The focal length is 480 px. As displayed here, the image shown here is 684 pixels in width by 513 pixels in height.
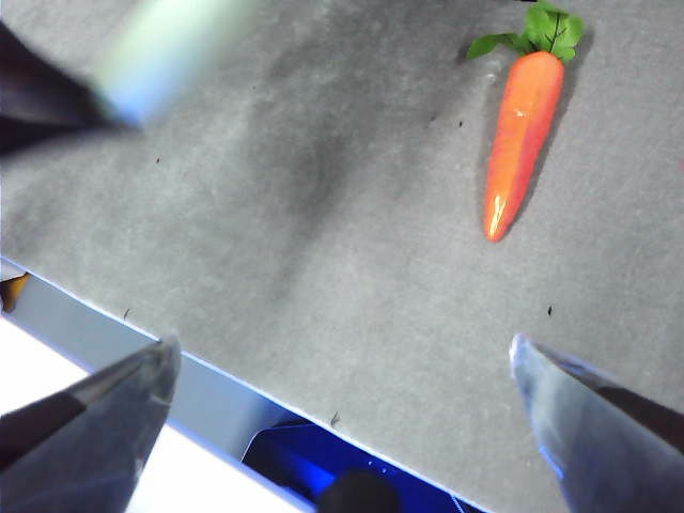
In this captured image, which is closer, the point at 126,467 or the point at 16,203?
the point at 126,467

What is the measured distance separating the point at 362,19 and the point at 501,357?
13.23 inches

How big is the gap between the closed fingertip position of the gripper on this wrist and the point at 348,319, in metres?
0.23

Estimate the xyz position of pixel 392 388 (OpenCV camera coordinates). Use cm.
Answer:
(2.9, 9.2, 33.0)

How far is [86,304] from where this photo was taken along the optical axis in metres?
0.45

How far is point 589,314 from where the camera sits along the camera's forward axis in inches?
12.05

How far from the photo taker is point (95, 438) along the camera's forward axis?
0.302ft

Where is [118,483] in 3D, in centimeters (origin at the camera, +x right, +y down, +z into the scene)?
(-4.8, 4.8, 10.1)

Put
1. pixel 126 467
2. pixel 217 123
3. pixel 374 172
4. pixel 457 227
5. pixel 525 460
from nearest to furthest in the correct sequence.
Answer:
pixel 126 467 → pixel 525 460 → pixel 457 227 → pixel 374 172 → pixel 217 123

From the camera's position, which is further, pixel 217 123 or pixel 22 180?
pixel 22 180

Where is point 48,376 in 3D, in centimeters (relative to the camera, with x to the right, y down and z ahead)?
(-27.3, 11.1, 43.8)

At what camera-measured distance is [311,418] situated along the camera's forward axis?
342 millimetres

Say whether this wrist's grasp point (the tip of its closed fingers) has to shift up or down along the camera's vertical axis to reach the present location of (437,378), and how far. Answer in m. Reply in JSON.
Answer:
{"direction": "down", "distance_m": 0.057}

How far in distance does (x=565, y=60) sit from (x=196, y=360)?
365mm

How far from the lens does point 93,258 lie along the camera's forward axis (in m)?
0.46

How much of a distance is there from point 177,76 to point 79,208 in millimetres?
172

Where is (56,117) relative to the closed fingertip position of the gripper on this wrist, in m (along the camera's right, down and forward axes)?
(-0.137, -0.090, 0.091)

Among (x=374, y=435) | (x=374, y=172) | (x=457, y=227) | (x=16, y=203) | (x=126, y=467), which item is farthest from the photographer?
(x=16, y=203)

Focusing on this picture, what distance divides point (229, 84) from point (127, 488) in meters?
0.45

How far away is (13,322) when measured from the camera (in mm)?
480

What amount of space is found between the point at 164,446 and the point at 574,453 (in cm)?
34.5

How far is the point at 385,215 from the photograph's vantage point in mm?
378

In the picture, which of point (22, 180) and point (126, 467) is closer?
point (126, 467)

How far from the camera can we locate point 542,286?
1.054 feet

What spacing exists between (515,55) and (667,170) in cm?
14.9

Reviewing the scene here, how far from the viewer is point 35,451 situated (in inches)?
3.01

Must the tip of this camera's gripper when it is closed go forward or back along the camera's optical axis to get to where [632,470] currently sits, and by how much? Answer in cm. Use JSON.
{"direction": "back", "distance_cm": 4.6}
